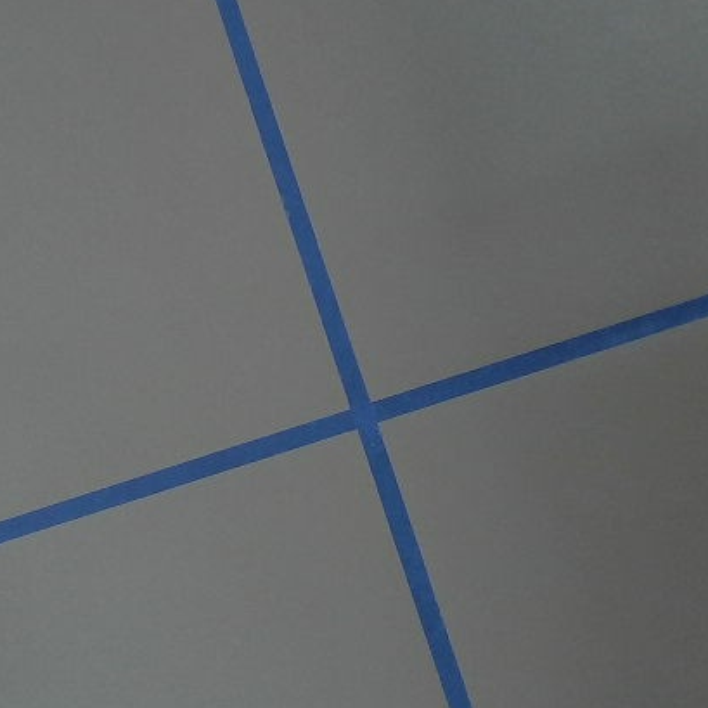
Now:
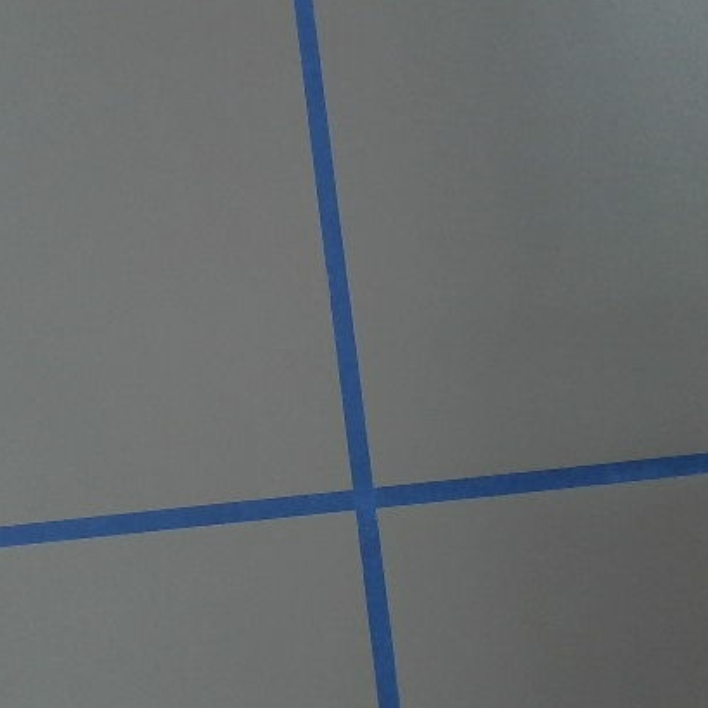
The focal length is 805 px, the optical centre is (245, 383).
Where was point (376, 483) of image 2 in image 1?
[373, 398]
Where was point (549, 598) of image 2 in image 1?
[569, 475]
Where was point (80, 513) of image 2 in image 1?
[83, 489]
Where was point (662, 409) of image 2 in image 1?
[648, 261]
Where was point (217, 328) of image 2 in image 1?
[180, 274]
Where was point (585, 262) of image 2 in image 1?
[543, 126]
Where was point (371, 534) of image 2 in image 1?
[377, 449]
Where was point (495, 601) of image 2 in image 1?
[516, 490]
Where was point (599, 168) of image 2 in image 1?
[539, 25]
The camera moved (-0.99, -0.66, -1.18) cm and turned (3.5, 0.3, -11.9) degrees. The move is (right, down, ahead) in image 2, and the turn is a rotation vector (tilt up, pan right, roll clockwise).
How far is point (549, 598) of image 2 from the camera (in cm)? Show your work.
In image 1: (569, 475)
Lens distortion: small
Corrected for the turn = (569, 475) rotated by (-3.5, -0.3, 11.9) degrees = (537, 590)
Disparity in x = 537 - 549 = -12 px
Pixels from centre = 537 - 245 = 292 px
Depth = (focal length * move right - pixels from centre * move ahead) / disparity = (805 * (-0.99) - 292 * (-1.18)) / (-12) = (-796.95 - (-344.56)) / (-12) = -452.39 / (-12) = 37.7 cm
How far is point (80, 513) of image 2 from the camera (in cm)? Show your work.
In image 1: (83, 489)
Lens distortion: small
Corrected for the turn = (83, 489) rotated by (-3.5, -0.3, 11.9) degrees = (54, 503)
Disparity in x = 54 - 80 = -26 px
Pixels from centre = 54 - 245 = -191 px
Depth = (focal length * move right - pixels from centre * move ahead) / disparity = (805 * (-0.99) - (-191) * (-1.18)) / (-26) = (-796.95 - 225.38) / (-26) = -1022.33 / (-26) = 39.3 cm
